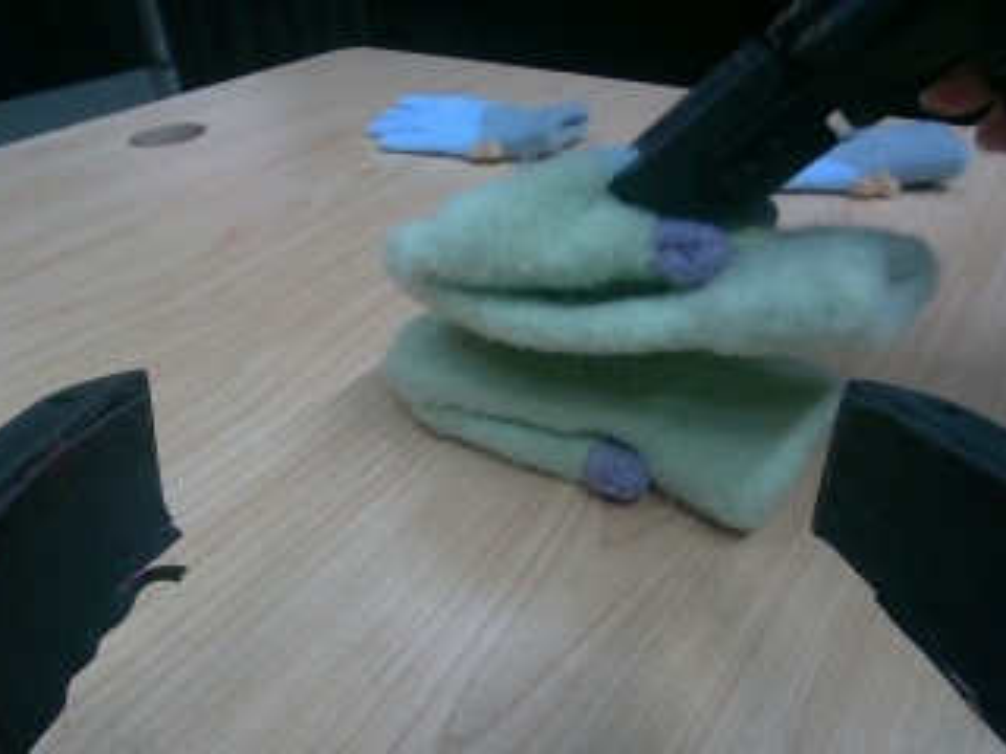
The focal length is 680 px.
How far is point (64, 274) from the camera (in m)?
0.288
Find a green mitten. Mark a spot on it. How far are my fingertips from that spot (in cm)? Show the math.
Where the fingertips would meet: at (486, 416), depth ≈ 11.2 cm
Green mitten: at (699, 425), depth ≈ 16.2 cm
Forward = object depth - fingertip depth = 16.2 - 11.2 = 5.0 cm
Right of the fingertips ≈ 5.6 cm
Down from the fingertips ≈ 0.5 cm
Total distance = √(forward² + right² + down²) = √(5.0² + 5.6² + 0.5²) = 7.5 cm
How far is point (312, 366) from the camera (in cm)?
22.4
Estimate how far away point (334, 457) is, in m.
0.188
